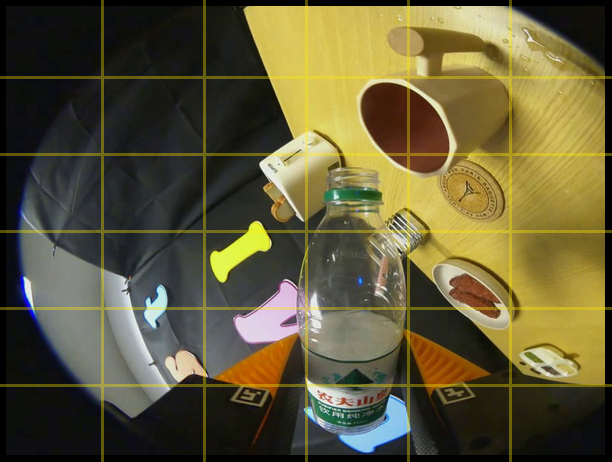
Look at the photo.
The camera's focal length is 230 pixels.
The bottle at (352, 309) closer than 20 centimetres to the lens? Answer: yes
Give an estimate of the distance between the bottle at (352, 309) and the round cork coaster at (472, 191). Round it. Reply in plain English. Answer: My estimate is 25 centimetres.
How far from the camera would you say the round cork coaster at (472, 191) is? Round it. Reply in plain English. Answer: That's 23 centimetres.
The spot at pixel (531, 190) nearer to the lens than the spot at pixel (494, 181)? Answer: yes
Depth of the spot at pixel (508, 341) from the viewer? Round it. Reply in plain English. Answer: 32 centimetres, roughly.
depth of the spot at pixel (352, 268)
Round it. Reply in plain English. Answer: Roughly 10 centimetres from the viewpoint.
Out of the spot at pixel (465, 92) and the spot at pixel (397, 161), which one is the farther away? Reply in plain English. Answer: Farther: the spot at pixel (397, 161)
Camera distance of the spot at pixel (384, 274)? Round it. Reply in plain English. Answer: Roughly 10 centimetres.
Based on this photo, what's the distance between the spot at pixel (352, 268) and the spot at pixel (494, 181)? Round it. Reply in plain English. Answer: I get 22 centimetres.
